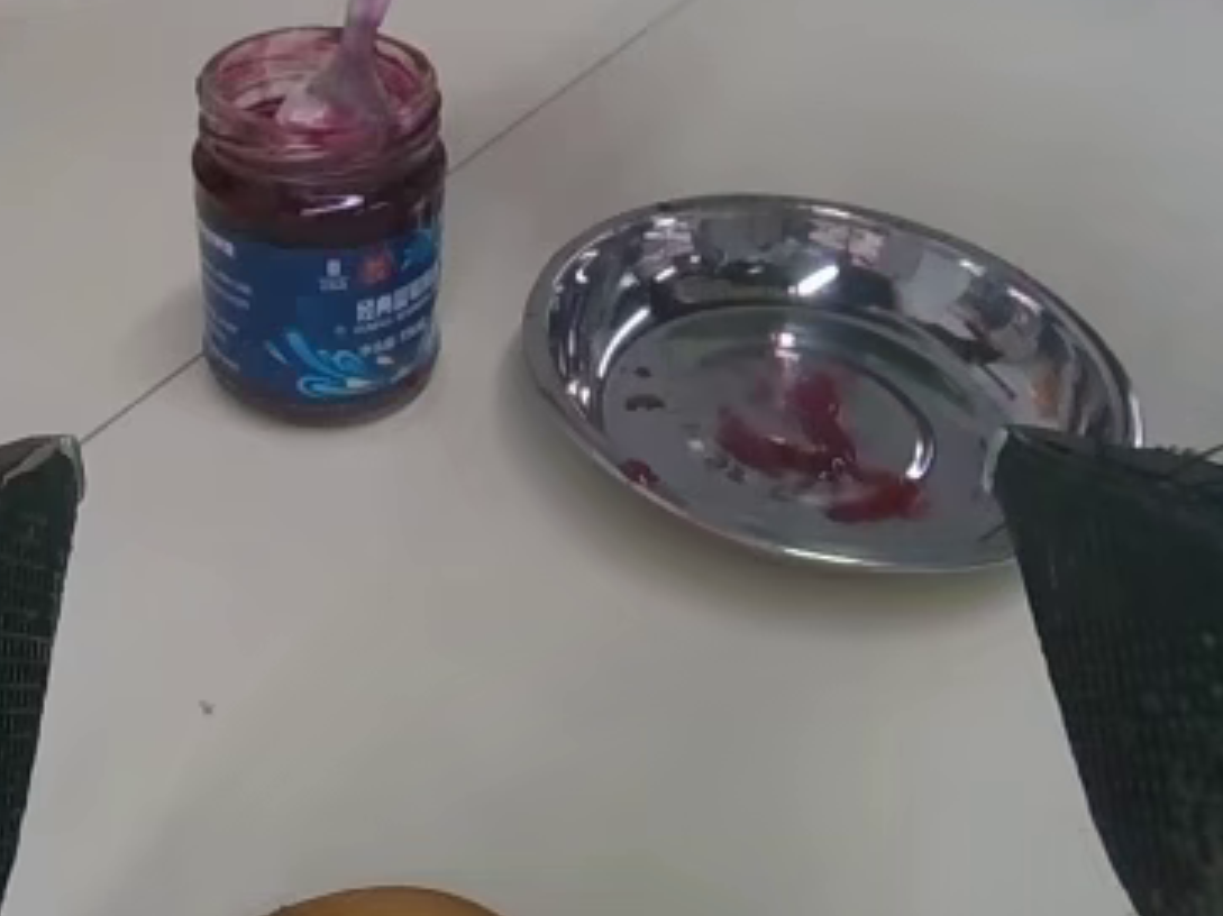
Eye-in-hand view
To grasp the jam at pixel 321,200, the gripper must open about 5.4 cm.
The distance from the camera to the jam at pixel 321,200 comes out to 28.8 cm.
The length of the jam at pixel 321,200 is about 9.2 cm.
